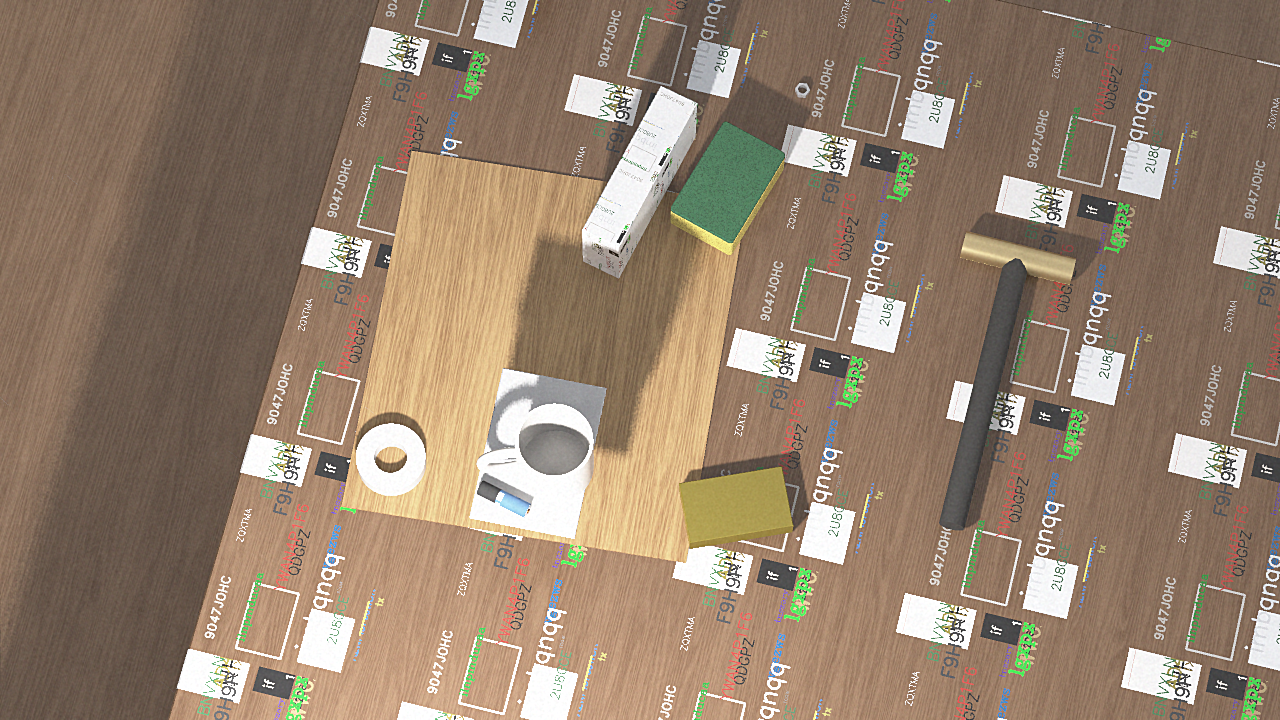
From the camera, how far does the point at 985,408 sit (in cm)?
371.7

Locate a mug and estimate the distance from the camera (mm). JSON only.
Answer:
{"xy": [548, 453], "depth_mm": 3563}

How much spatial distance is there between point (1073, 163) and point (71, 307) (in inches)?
49.36

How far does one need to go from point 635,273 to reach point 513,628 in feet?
1.228

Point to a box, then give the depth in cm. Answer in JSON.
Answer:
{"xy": [639, 182], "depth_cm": 370.9}

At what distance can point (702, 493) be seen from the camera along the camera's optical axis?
145.14 inches

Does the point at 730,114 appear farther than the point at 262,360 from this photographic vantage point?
No

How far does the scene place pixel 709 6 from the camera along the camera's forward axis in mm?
3868

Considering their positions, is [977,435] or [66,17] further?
[66,17]

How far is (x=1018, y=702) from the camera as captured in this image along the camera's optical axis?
3655 mm

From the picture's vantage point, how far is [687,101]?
373.5 centimetres

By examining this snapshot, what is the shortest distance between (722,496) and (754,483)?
3.3cm

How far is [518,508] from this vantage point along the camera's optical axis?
11.605ft

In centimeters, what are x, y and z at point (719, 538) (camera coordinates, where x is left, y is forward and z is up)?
(-7.6, 367.6, -17.0)

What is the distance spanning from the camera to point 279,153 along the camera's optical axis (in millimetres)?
4498

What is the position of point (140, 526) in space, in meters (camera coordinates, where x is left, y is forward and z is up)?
(0.564, 4.362, -0.188)

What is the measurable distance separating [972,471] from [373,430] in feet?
1.888

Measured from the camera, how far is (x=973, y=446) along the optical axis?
3705 millimetres

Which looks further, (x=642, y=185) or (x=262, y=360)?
(x=262, y=360)
